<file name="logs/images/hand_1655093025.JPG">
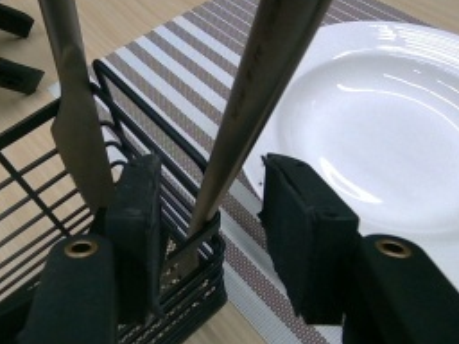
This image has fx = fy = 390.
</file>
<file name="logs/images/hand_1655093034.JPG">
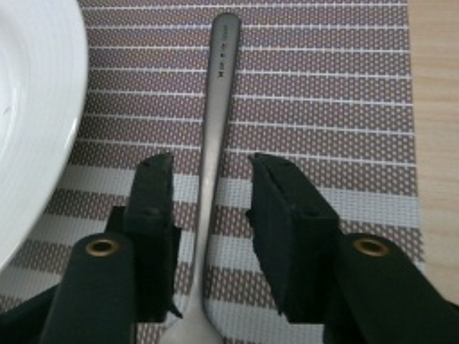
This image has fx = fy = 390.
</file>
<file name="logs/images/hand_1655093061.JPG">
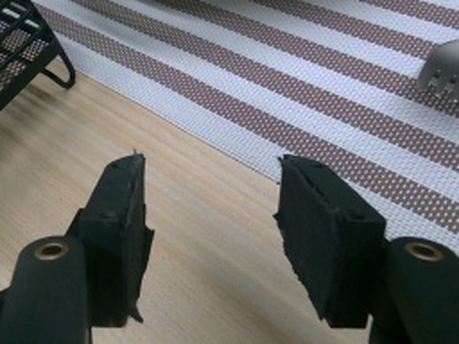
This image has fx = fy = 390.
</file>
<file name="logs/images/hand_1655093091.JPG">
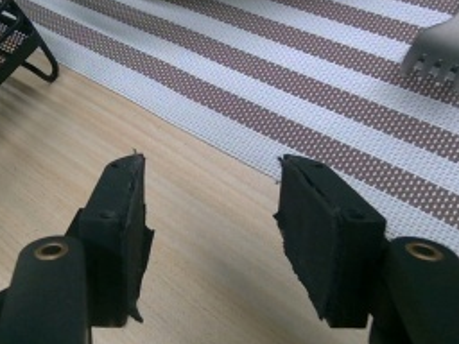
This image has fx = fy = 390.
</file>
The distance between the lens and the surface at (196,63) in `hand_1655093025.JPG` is 342 millimeters.
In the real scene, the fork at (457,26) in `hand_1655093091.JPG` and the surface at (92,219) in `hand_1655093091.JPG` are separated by 173 millimeters, point to point.
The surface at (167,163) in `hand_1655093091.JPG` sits 158 millimeters from the camera.
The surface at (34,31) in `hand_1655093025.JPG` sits 371 millimeters from the camera.
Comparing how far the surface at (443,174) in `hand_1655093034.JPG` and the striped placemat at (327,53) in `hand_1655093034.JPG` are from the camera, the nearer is the surface at (443,174) in `hand_1655093034.JPG`.
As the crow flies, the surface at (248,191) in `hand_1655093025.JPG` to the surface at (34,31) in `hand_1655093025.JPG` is 281 millimeters.
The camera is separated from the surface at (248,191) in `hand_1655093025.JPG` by 273 millimeters.
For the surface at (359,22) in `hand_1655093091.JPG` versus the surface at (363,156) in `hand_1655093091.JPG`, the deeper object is the surface at (359,22) in `hand_1655093091.JPG`.
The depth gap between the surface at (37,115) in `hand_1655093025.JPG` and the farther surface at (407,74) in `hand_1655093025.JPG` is 169 millimeters.
